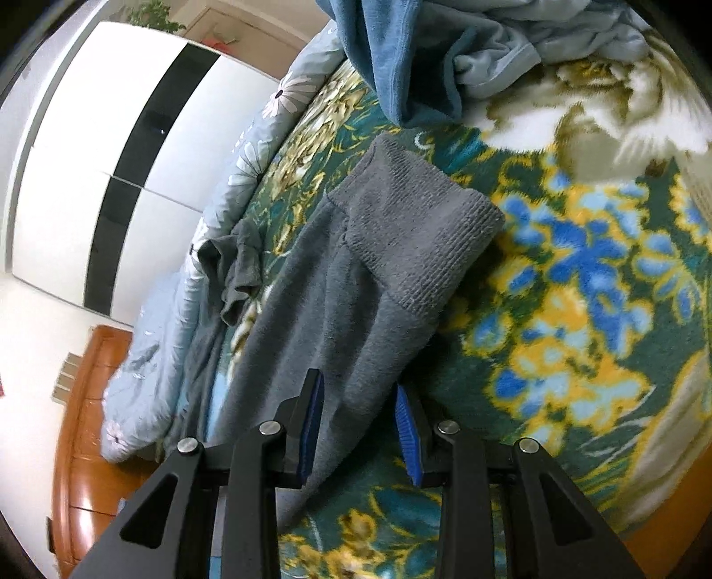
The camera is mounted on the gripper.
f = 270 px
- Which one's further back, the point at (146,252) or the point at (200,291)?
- The point at (146,252)
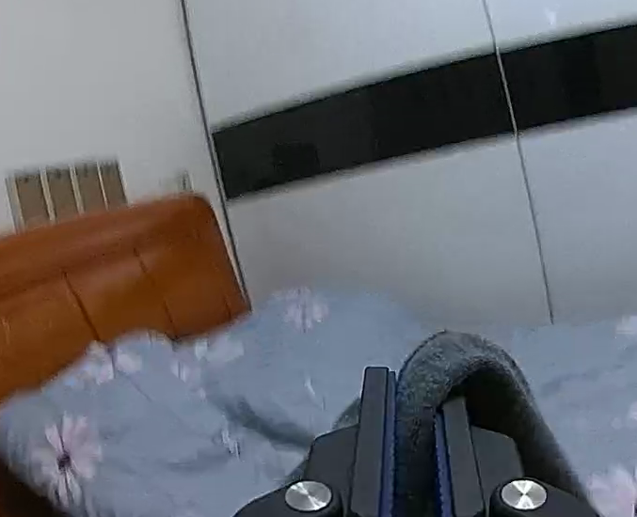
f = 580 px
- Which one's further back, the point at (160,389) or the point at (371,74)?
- The point at (371,74)
